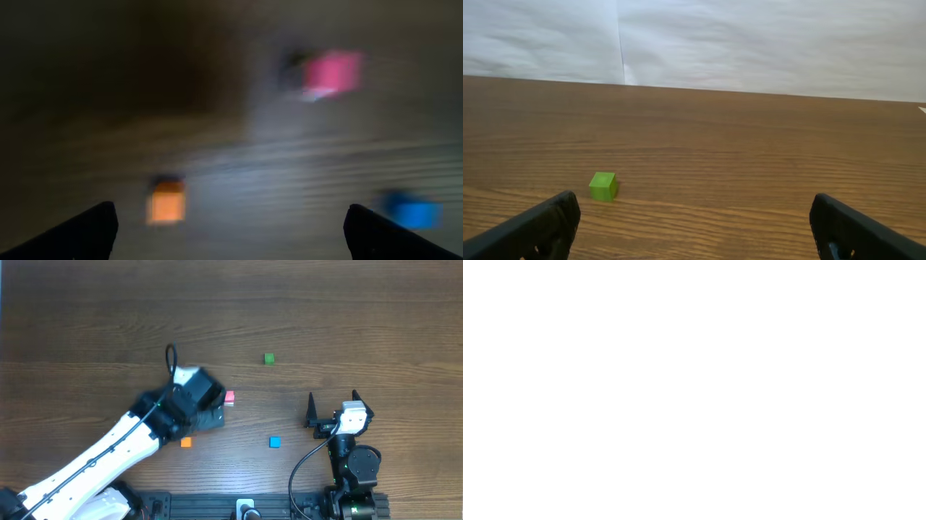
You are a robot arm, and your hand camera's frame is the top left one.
Who's closer to the camera, the orange cube at column 167, row 203 or the pink cube at column 332, row 72?
The pink cube
What's the depth of the blue cube at column 413, row 212 in this frame? [centimetres]
~25.6 centimeters
Who's closer to the camera, the point at column 121, row 32 or the point at column 430, row 164?
The point at column 121, row 32
What's the camera depth reading for the point at column 458, row 170? [centimetres]
~27.9 centimeters
